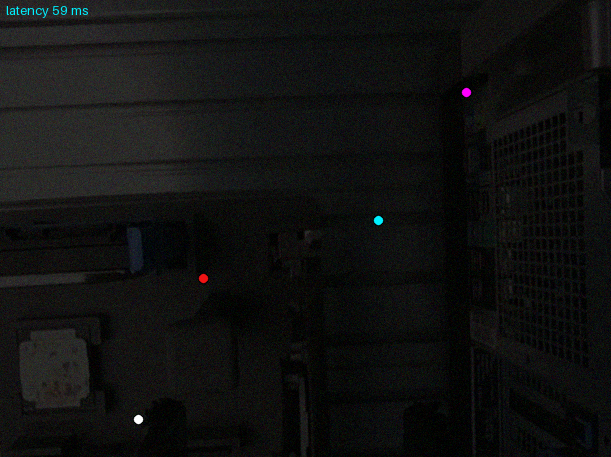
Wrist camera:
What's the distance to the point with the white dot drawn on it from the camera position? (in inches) 13.8 in
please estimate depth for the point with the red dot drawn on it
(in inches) 14.1 in
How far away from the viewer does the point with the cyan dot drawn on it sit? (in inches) 14.7 in
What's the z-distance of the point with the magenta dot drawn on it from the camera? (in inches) 13.9 in
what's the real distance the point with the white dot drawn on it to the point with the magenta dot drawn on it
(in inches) 11.6 in
